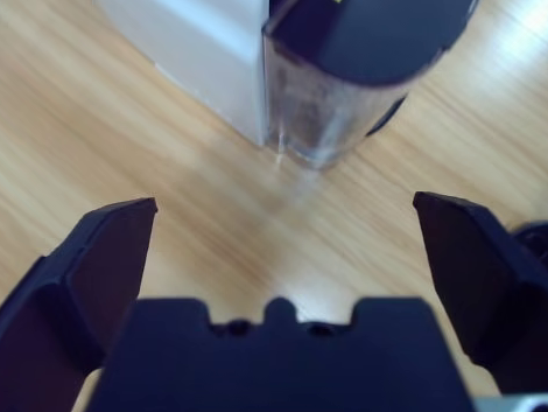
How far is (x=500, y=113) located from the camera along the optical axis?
1.077 feet

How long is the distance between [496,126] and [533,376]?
1.049 feet

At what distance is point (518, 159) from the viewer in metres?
0.324

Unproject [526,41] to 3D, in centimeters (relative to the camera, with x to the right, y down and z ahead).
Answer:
(24.7, -16.1, 33.6)

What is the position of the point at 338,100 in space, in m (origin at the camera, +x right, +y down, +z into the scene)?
(0.031, -0.051, 0.169)

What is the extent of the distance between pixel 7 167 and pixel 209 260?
20.0 centimetres

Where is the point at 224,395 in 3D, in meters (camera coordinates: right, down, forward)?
(-0.006, 0.024, 0.044)

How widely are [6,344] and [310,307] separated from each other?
26.4cm

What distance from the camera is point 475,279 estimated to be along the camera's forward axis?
0.086 metres

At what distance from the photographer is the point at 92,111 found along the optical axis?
1.052 ft

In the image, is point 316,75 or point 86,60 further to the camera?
point 86,60

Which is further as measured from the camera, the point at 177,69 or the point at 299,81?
the point at 177,69

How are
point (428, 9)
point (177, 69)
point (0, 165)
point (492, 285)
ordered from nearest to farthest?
1. point (492, 285)
2. point (428, 9)
3. point (177, 69)
4. point (0, 165)

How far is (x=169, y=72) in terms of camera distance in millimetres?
320

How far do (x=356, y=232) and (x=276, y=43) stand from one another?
0.653 feet

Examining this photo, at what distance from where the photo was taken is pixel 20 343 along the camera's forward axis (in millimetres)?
65

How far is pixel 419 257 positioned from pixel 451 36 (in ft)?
0.677

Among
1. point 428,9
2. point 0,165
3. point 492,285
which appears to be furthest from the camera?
point 0,165

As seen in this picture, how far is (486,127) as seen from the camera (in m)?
0.326

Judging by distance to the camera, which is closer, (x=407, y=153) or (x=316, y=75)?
(x=316, y=75)

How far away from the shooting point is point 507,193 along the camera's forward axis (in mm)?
320

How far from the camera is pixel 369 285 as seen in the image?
0.308 metres

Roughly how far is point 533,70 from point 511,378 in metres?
0.366
